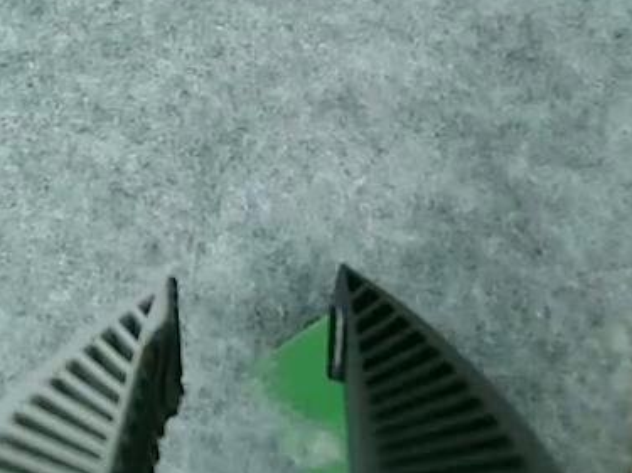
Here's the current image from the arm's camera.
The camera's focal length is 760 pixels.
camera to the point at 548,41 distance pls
Roughly 21.0 cm.
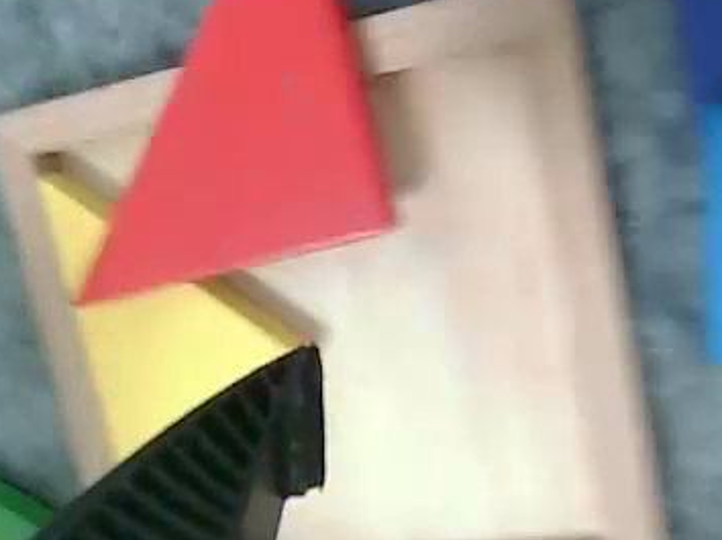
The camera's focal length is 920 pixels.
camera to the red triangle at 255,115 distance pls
Roughly 17.8 cm.
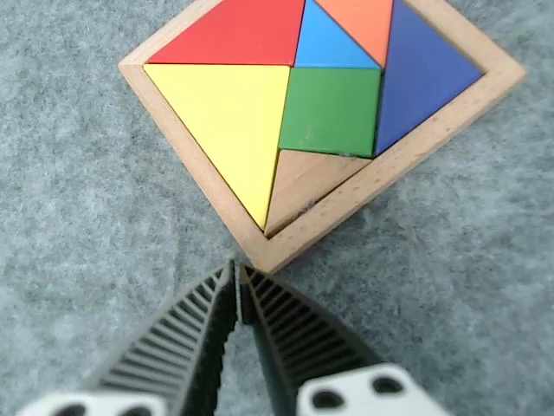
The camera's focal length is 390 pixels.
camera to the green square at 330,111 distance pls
Roughly 15.3 cm.
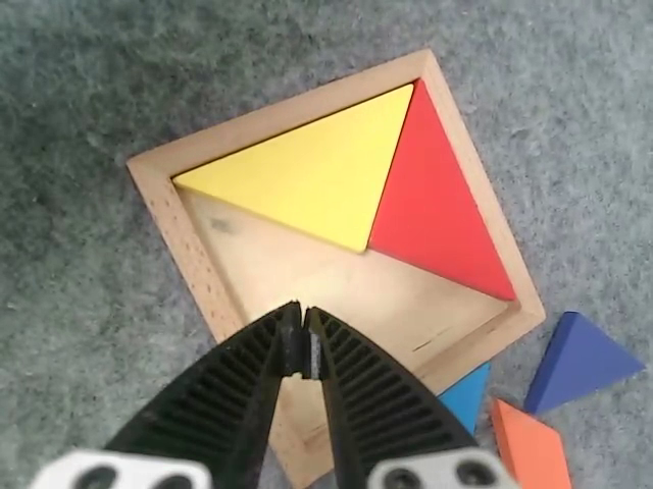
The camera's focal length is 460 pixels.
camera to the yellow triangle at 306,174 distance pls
Roughly 16.0 cm.
